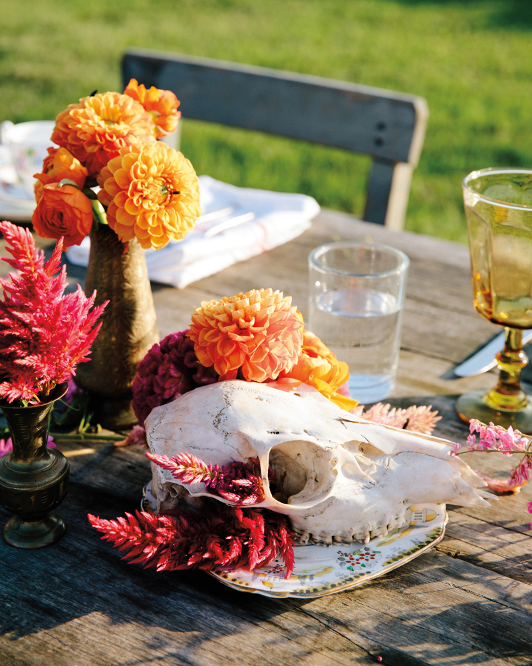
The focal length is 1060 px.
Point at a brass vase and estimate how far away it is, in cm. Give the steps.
Position in the image: (117, 325)
Opposite edges: (113, 429), (115, 233)
Apparent size = √((115 − 113)² + (429 − 233)²) = 196 px
Actual size ≈ 15.4 cm
Depth = focal length × actual size / apparent size = 1060 × 15.4 / 196 = 83.3 cm
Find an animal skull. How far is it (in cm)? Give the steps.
Position in the image: (310, 457)
Opposite edges: (145, 422), (486, 502)
Apparent size = √((486 − 145)² + (502 − 422)²) = 350 px
Actual size ≈ 24.2 cm
Depth = focal length × actual size / apparent size = 1060 × 24.2 / 350 = 73.3 cm
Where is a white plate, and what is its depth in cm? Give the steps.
Position in the image: (336, 559)
Opposite edges: (211, 575), (442, 537)
Apparent size = √((442 − 211)² + (575 − 537)²) = 234 px
Actual size ≈ 16.0 cm
Depth = focal length × actual size / apparent size = 1060 × 16.0 / 234 = 72.5 cm
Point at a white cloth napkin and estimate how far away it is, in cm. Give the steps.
Position in the image: (220, 232)
Opposite edges: (70, 262), (316, 202)
Apparent size = √((316 − 70)² + (262 − 202)²) = 253 px
Actual size ≈ 28.9 cm
Depth = focal length × actual size / apparent size = 1060 × 28.9 / 253 = 121.1 cm
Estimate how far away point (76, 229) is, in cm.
75.2
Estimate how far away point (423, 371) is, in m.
0.981
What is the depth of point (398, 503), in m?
0.737
